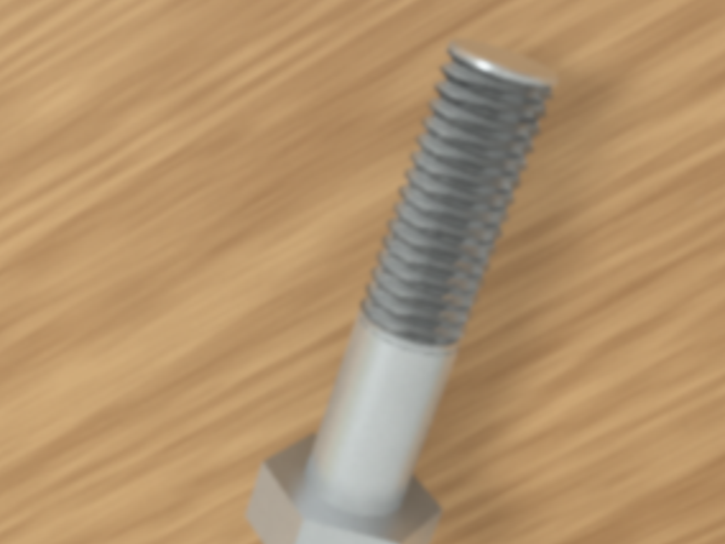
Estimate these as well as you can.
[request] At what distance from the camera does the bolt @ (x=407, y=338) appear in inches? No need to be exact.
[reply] 8 inches
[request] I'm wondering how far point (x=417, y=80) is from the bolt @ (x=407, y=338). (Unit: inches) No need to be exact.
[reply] 2 inches
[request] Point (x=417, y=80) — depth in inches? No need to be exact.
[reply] 8 inches
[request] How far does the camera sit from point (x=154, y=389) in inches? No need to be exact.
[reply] 9 inches
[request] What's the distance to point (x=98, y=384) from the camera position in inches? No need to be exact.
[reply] 9 inches
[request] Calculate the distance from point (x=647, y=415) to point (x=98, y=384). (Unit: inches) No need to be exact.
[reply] 4 inches
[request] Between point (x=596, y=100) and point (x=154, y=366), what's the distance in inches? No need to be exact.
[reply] 4 inches
